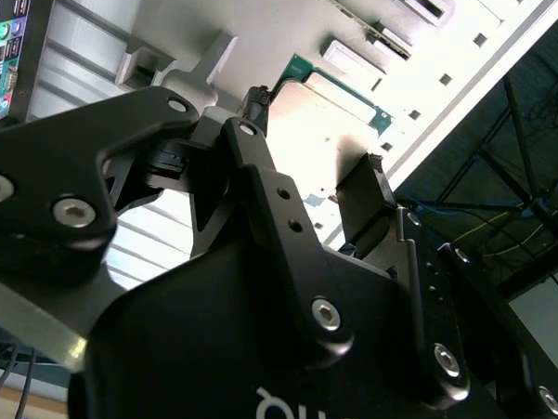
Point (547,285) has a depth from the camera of 44.7 inches.
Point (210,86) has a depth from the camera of 7.9 inches.
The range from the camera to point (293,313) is 2.5 inches.
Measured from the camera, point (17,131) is 2.8 inches away.
